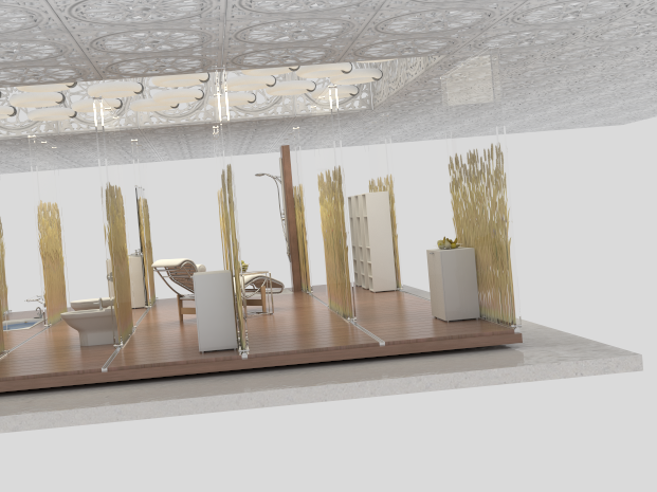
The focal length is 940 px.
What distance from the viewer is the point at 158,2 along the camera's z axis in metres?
6.60

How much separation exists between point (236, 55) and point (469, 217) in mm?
2909

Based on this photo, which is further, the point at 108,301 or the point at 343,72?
the point at 343,72

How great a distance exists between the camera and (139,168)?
1418 centimetres

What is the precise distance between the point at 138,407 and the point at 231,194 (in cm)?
212

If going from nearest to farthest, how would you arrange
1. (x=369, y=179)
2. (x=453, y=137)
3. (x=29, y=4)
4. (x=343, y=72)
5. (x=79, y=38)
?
1. (x=29, y=4)
2. (x=79, y=38)
3. (x=453, y=137)
4. (x=343, y=72)
5. (x=369, y=179)

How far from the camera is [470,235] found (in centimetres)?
980

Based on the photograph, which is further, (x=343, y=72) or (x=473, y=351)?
(x=343, y=72)

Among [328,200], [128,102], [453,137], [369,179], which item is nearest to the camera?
[453,137]

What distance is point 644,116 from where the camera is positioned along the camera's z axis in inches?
835

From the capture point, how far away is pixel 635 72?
13.1 meters

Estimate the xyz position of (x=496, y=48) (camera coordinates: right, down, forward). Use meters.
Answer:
(1.53, -1.81, 8.63)

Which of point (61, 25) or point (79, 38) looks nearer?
point (61, 25)

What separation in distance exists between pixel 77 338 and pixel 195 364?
10.2 ft

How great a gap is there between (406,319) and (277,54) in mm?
3170

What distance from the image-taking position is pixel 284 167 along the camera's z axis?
15.3m

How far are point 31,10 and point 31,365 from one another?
3.70m

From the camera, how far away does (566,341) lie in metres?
8.87

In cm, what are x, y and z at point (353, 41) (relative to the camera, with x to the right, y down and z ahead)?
(24, -193, 886)

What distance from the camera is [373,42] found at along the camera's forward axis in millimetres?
8993

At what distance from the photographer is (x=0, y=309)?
379 inches

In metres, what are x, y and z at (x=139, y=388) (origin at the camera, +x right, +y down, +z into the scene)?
(-1.62, 1.23, 7.99)

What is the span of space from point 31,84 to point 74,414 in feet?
12.7
